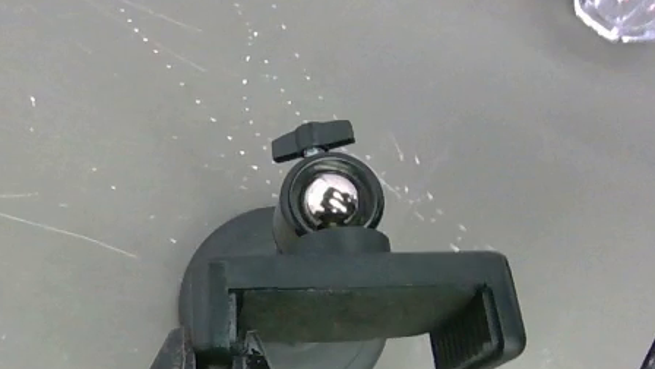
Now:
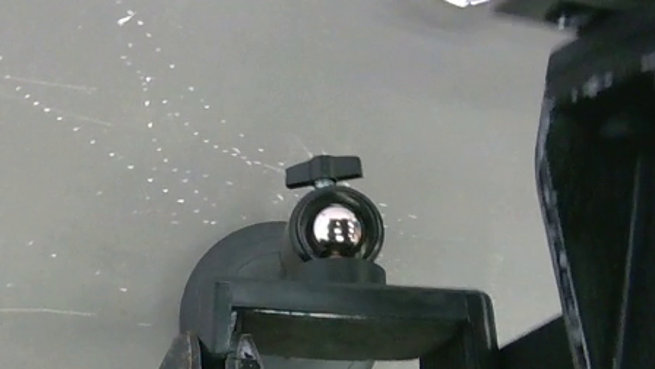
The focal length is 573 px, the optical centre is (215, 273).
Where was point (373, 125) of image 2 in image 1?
[476, 142]
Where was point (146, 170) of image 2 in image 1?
[228, 127]
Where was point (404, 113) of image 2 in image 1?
[512, 138]
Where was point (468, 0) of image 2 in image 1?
[619, 34]
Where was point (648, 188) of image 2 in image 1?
moved
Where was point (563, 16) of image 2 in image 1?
moved
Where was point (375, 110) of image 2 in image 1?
[482, 127]
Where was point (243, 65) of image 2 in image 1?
[357, 44]
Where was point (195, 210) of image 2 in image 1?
[266, 180]
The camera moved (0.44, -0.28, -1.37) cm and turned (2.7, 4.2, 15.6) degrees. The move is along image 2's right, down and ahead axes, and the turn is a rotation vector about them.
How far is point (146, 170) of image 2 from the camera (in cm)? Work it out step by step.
Same point in image 1: (228, 127)
Lens distortion: small
With the camera's turn undone = (228, 127) rotated by (-2.7, -4.2, -15.6) degrees = (151, 162)
Parallax in y = 162 - 170 = -8 px, too small to triangulate
Estimated depth ≈ 35.6 cm
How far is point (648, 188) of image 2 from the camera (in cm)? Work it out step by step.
Same point in image 1: it moved, so can't triangulate
Estimated depth ≈ 8.1 cm
